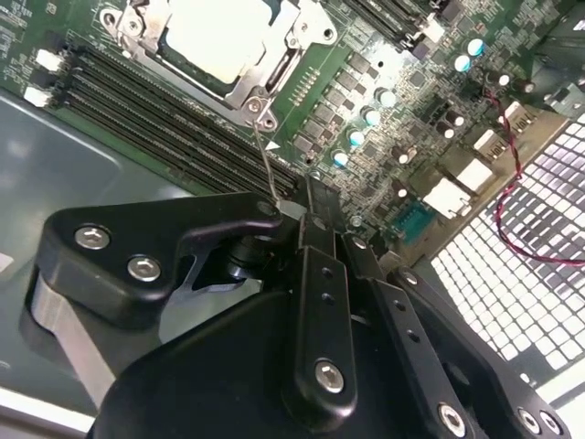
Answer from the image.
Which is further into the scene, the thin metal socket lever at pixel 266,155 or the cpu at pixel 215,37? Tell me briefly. The thin metal socket lever, I'd say.
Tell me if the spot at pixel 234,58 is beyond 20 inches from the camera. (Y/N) N
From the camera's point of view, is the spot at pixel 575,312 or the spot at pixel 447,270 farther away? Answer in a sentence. The spot at pixel 447,270 lies farther out.
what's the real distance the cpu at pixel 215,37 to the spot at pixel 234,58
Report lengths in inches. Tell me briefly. ~0.5 inches
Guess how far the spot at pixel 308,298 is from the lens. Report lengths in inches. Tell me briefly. Close to 3.1 inches.
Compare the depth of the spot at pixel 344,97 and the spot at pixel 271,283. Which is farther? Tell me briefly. The spot at pixel 344,97, I'd say.
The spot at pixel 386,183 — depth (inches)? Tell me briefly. 9.0 inches or so.
